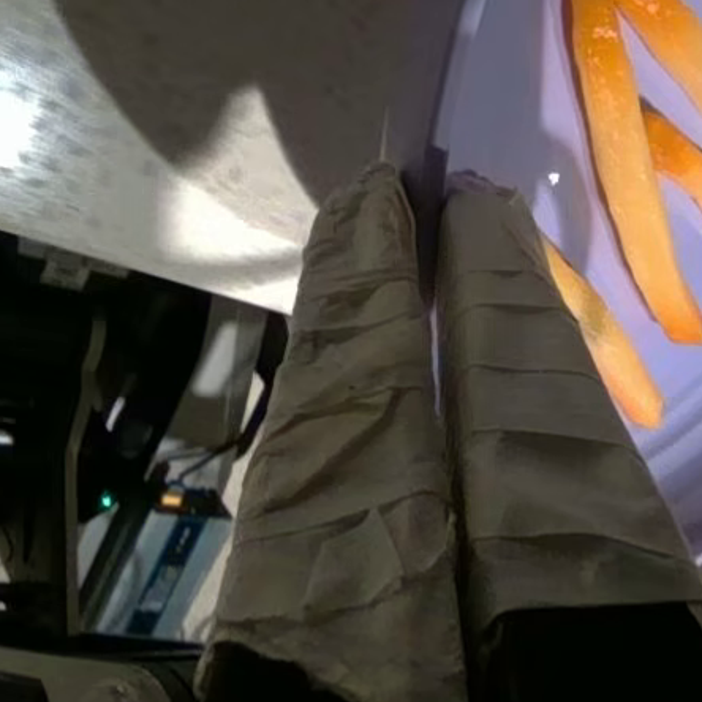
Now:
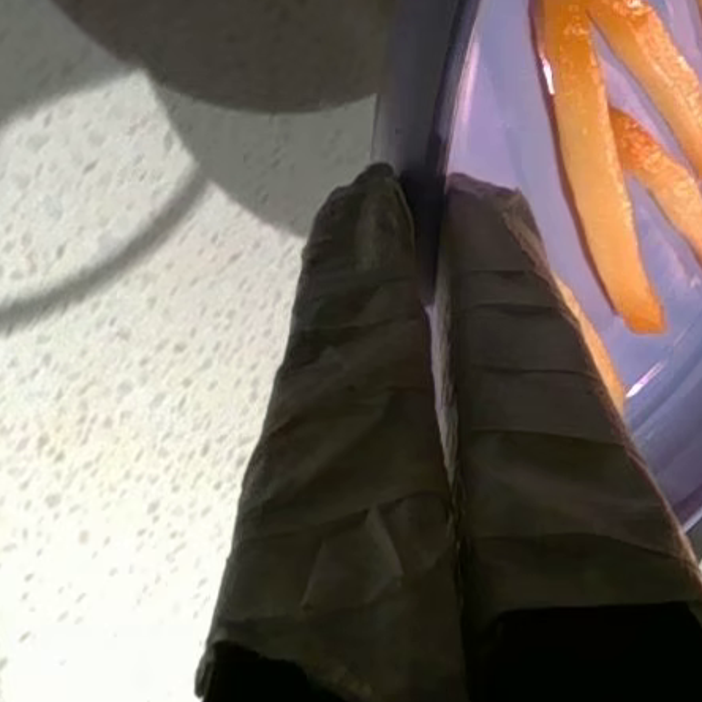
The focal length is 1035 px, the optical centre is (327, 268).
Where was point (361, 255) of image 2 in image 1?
on the gripper
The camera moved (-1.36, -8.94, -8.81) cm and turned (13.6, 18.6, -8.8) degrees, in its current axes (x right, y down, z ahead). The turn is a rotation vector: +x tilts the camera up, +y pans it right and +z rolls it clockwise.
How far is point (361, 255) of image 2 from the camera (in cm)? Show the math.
In image 1: it moves with the camera, so can't triangulate
Estimated depth ≈ 11.3 cm
